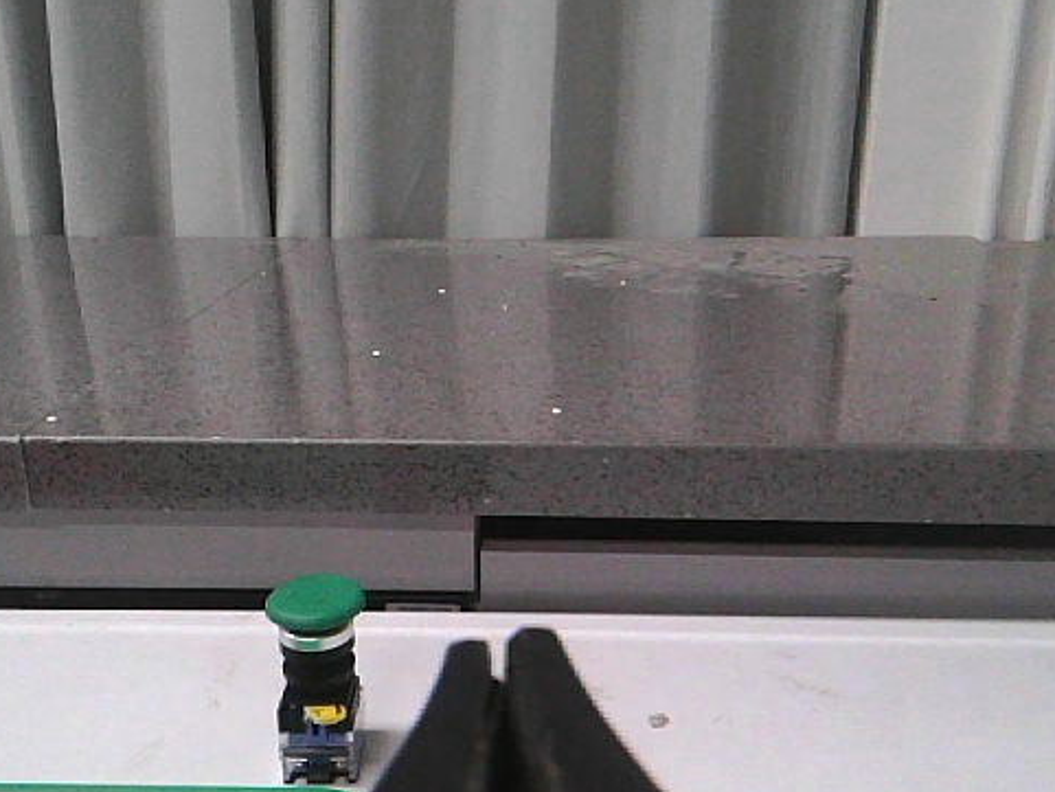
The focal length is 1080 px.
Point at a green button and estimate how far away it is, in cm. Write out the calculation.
Pixel: (310, 602)
Edge pixels: (266, 609), (364, 597)
Size in pixels = sqrt((364 - 266)^2 + (609 - 597)^2) = 99 px
True size: about 3.8 cm
Depth = focal length * true size / size in pixels = 1080 * 3.8 / 99 = 41.5 cm
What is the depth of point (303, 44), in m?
1.067
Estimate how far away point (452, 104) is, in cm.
112.2
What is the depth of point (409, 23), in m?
1.083
